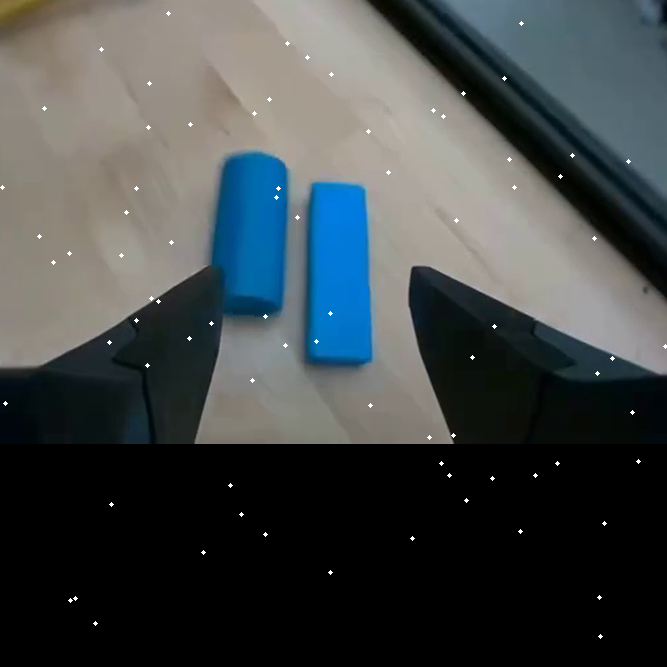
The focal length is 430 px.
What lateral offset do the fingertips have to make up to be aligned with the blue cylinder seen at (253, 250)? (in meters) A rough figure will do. Estimate: 0.02 metres left.
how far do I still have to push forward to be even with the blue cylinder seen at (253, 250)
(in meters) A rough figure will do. 0.05 metres or so.
